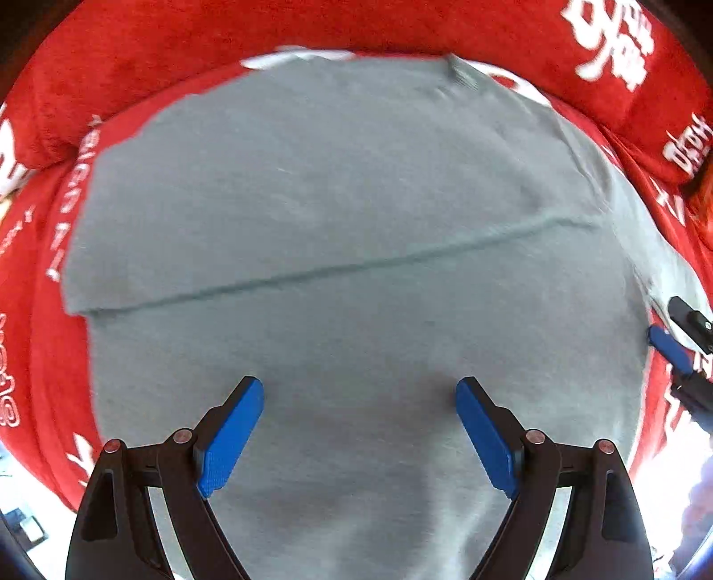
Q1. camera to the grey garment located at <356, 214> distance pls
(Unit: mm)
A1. 143 mm

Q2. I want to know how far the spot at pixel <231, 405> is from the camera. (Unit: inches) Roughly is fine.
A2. 4 in

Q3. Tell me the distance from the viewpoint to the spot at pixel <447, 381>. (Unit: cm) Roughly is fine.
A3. 13 cm

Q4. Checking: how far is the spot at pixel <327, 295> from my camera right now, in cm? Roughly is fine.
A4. 13 cm

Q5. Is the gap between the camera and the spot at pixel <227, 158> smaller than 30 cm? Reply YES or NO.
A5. YES

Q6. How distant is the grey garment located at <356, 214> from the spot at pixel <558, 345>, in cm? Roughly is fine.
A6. 14 cm

